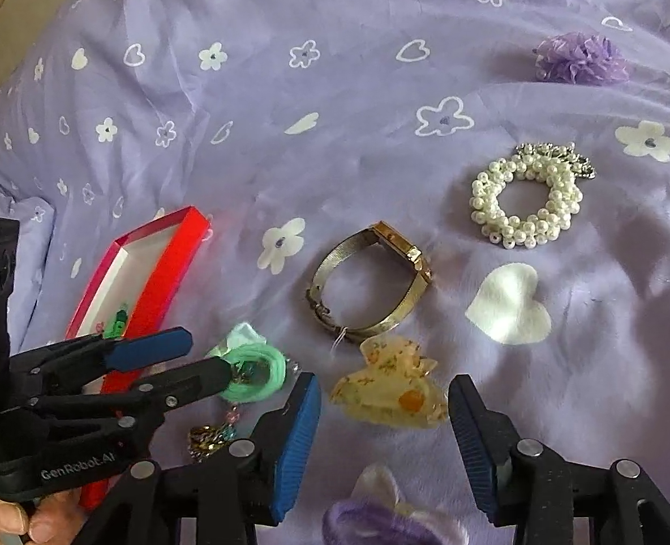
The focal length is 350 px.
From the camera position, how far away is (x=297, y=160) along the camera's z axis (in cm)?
28.3

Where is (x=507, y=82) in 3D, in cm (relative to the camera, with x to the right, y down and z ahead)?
(13.3, -15.6, 22.5)

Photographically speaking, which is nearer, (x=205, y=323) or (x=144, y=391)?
(x=144, y=391)

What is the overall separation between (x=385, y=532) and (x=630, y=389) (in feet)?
0.33

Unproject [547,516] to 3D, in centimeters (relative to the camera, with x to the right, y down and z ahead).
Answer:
(4.0, 4.7, 4.6)

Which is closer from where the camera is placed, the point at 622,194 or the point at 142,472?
the point at 142,472

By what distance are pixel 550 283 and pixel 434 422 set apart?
77 mm

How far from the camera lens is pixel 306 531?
0.366 ft

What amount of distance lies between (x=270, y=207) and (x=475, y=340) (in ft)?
0.62

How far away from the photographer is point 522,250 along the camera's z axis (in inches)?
5.63

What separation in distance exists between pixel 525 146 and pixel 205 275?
250mm

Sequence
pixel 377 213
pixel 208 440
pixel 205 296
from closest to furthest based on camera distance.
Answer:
1. pixel 208 440
2. pixel 377 213
3. pixel 205 296

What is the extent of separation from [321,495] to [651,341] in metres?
0.15

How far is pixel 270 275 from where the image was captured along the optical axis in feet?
0.72

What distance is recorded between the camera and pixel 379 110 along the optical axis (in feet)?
0.89

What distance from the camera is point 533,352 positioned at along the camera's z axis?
0.12 metres

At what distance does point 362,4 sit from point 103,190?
1.693ft

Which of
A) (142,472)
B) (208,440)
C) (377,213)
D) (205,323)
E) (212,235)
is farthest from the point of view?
(212,235)

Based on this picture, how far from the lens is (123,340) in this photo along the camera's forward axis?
0.18 m

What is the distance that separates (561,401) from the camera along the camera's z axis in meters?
0.10

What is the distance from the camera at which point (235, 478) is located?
67 millimetres

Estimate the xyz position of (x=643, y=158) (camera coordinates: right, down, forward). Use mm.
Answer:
(166, -67, 128)

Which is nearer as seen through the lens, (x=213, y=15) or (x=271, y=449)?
(x=271, y=449)
